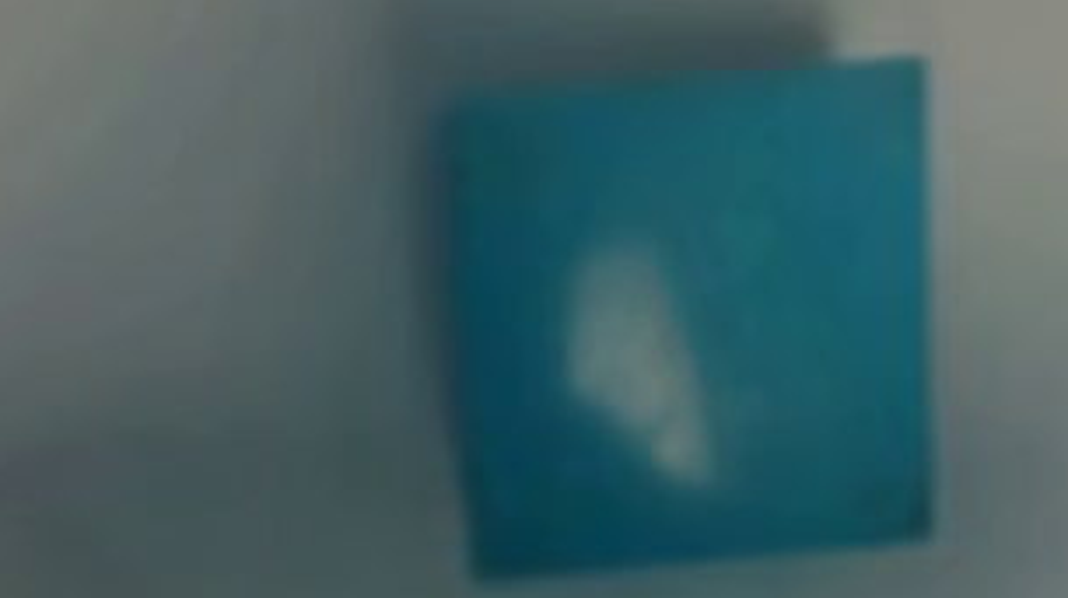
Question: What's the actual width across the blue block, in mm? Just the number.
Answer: 43

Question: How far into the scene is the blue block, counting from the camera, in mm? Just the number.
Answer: 190

